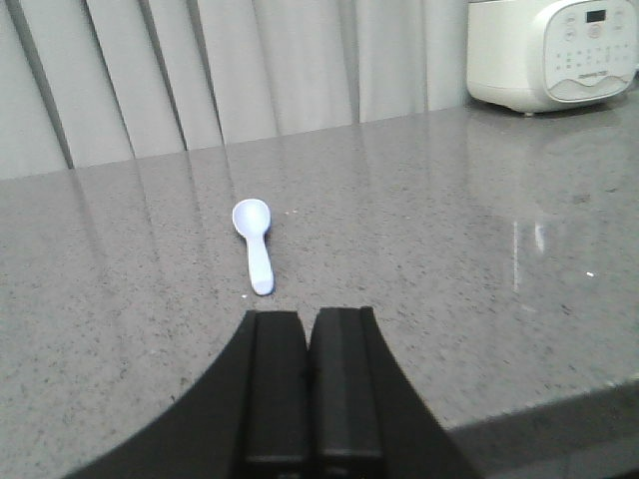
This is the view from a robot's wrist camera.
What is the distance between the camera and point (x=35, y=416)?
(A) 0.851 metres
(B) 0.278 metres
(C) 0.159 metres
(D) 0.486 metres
(B) 0.278 metres

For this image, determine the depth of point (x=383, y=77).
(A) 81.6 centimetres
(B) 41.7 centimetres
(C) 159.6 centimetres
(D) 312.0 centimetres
(A) 81.6 centimetres

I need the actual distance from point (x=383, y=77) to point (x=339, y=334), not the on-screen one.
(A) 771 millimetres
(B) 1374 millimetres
(A) 771 millimetres

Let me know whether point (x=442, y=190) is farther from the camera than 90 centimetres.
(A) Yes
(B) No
(B) No

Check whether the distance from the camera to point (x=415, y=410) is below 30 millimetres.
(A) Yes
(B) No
(B) No

